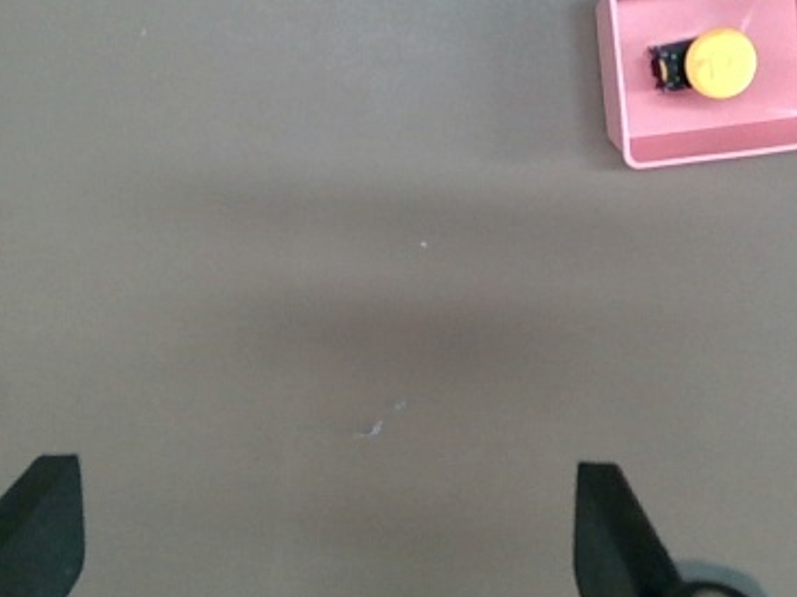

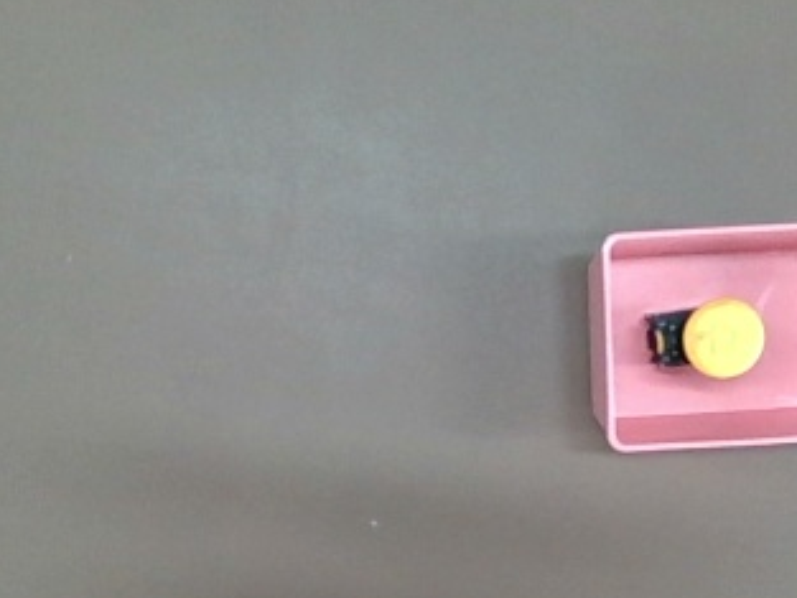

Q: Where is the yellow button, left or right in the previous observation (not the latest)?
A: right
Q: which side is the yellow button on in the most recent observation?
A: right
